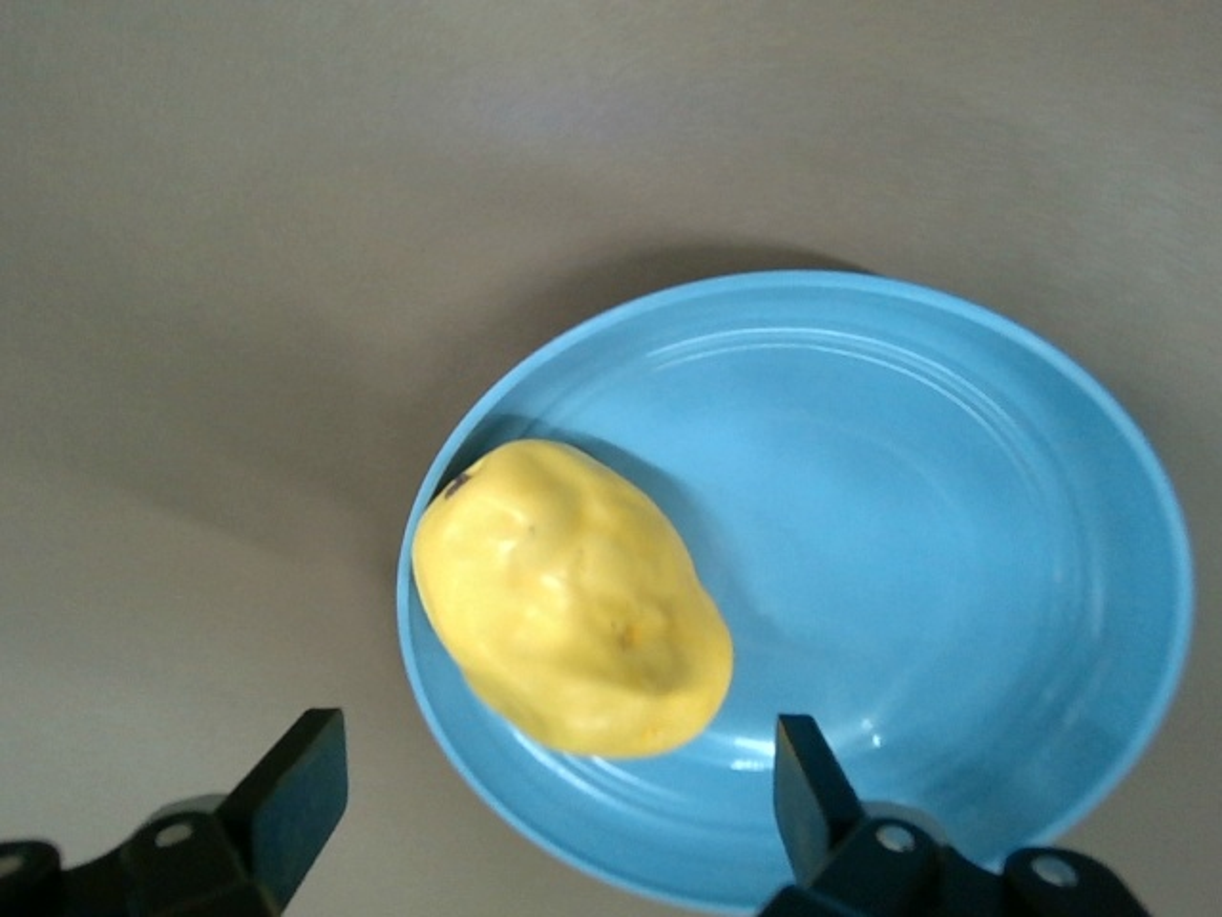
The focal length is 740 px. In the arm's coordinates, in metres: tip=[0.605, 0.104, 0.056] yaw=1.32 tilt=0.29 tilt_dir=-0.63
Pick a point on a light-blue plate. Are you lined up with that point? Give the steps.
Light-blue plate: at (930, 526)
Going straight down, the gripper lands at: (573, 703)
Offset right in the picture ≈ 0.091 m
Offset up in the picture ≈ 0.025 m
Picture right, in the arm's axes = (cos(yaw), sin(yaw)) = (cos(1.32), sin(1.32)) = (0.248, 0.969)
Picture up, in the arm's axes = (-sin(yaw), cos(yaw)) = (-0.969, 0.248)
Move = offset right · picture right + offset up · picture up = 0.091 · (0.248, 0.969) + 0.025 · (-0.969, 0.248) = (-0.002, 0.094) m
New position = tip + move = (0.605, 0.104) + (-0.002, 0.094) = (0.603, 0.198) m
Length of the move = √((-0.002)² + 0.094²) = 0.094 m
Lined up (within 0.02 m)? 0.094 ≥ 0.02, so no
